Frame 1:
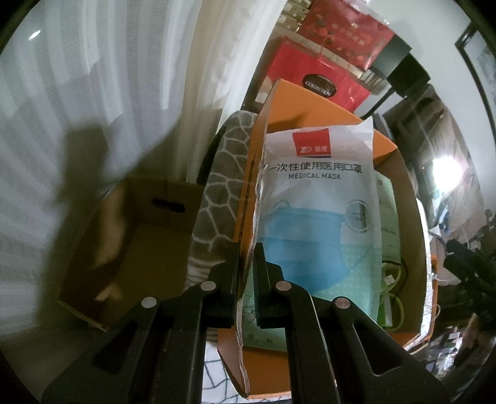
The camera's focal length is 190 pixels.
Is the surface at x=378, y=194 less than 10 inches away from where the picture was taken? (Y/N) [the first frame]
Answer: Y
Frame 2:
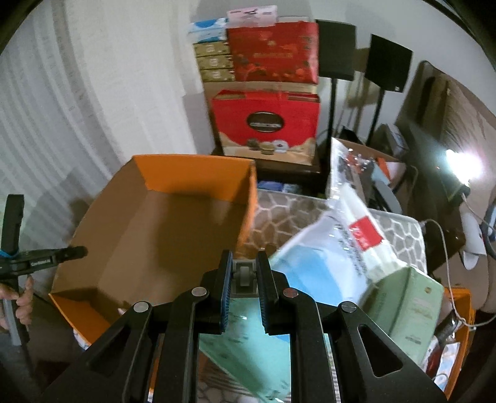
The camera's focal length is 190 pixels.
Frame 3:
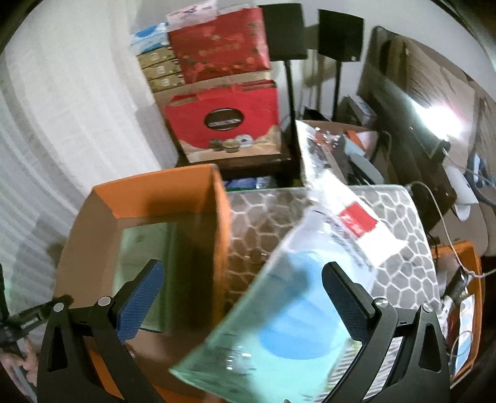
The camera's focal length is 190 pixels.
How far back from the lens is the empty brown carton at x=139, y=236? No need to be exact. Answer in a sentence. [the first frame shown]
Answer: It's 17 inches away.
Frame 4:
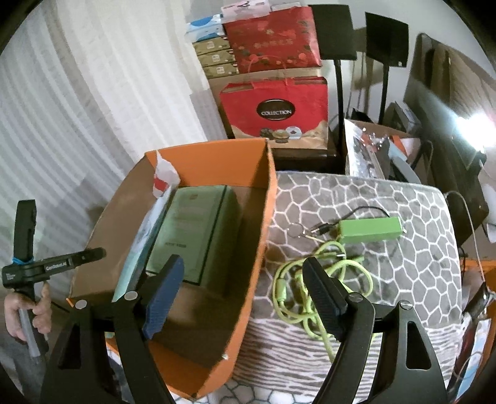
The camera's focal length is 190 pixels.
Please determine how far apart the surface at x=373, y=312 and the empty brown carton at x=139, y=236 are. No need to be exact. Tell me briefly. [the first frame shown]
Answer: Roughly 20 inches.
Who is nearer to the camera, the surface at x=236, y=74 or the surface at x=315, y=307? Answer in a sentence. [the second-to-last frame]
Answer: I'd say the surface at x=315, y=307.
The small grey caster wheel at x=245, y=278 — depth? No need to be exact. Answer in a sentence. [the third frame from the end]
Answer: Its depth is about 4 inches.
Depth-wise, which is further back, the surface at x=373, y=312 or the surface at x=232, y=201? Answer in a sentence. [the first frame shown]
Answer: The surface at x=232, y=201, it's more distant.
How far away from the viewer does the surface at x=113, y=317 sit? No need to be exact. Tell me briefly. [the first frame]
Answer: 13 inches from the camera.
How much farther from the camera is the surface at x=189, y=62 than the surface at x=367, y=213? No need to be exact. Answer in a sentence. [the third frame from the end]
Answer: I'd say 11 inches.
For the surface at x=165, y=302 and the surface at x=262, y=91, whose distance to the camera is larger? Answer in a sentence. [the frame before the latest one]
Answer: The surface at x=262, y=91 is the more distant one.
